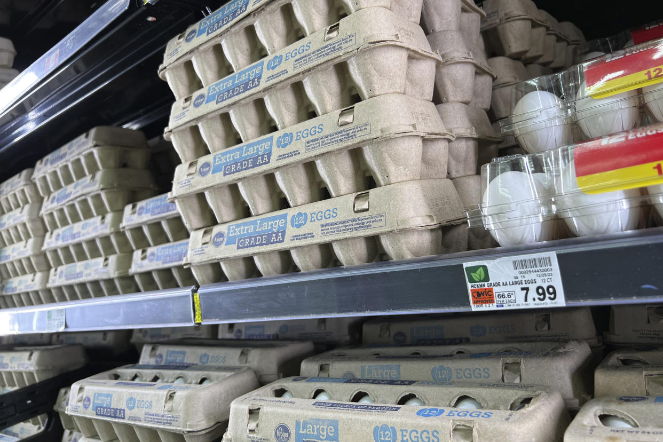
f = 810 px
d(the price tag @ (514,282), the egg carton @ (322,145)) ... 23.7 cm.
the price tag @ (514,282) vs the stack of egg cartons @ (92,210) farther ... The stack of egg cartons.
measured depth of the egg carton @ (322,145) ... 73.9 cm.
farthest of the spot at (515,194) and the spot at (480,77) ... The spot at (480,77).
